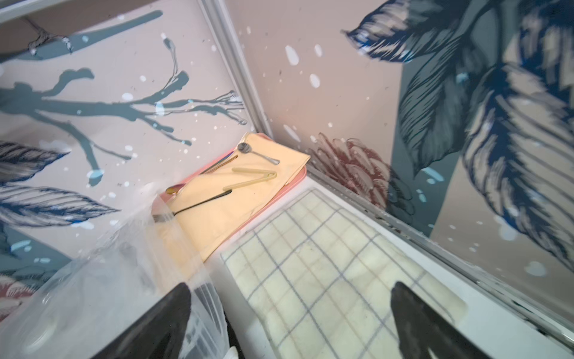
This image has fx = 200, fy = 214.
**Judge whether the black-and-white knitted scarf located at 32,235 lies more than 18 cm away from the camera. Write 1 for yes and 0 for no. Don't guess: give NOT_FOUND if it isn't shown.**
NOT_FOUND

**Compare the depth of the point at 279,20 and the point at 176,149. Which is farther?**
The point at 176,149

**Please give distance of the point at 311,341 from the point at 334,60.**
35.8 cm

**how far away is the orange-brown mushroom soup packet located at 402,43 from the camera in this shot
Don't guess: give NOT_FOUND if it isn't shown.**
NOT_FOUND

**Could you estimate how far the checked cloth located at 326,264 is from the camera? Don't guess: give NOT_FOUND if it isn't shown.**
29.1 cm

